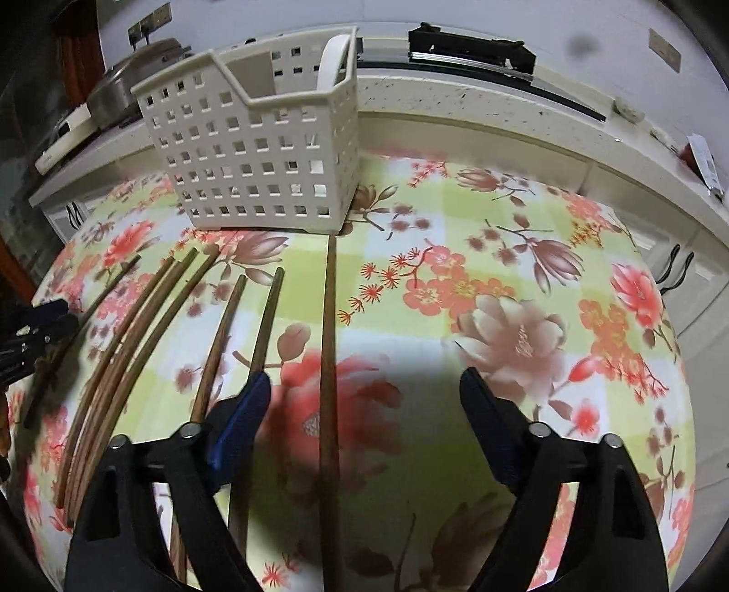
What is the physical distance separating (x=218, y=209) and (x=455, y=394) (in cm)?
21.3

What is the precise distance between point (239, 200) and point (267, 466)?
0.18m

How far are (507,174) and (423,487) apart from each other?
0.31m

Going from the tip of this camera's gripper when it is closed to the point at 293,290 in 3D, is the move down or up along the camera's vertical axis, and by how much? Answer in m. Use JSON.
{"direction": "up", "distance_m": 0.044}

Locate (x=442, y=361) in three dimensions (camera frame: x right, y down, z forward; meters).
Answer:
(0.041, 0.032, 0.144)

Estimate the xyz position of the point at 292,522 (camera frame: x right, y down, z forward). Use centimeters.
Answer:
(-3.4, 10.2, 9.6)

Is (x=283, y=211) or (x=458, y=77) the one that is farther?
(x=458, y=77)

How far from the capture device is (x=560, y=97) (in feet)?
0.68

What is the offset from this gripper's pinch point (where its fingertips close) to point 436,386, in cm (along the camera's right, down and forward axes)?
(3.5, 0.7, 0.7)

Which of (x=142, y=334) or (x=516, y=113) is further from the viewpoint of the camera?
(x=516, y=113)

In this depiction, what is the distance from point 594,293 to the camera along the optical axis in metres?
0.17

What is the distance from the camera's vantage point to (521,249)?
0.19m

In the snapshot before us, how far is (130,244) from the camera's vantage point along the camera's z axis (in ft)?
0.73

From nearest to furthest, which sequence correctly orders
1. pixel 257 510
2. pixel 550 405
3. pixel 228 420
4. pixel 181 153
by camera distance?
pixel 228 420, pixel 257 510, pixel 550 405, pixel 181 153

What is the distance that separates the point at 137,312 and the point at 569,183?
1.511 ft

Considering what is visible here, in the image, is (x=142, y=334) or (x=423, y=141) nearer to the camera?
(x=142, y=334)

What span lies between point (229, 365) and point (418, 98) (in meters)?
0.26

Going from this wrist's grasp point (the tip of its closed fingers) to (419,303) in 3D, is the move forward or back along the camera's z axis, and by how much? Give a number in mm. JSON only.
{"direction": "forward", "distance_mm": 38}

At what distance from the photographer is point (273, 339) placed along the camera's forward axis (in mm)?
155

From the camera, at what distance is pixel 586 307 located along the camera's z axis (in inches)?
6.34

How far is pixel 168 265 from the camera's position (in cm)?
19.3

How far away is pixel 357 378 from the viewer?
0.460 ft

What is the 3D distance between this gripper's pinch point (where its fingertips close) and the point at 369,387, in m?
0.01

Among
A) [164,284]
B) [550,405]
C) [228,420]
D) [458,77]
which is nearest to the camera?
[228,420]

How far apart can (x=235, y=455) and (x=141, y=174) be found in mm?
510

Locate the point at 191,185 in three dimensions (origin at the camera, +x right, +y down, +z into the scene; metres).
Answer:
(-0.136, -0.091, 0.174)

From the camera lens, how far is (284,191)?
17.4 cm
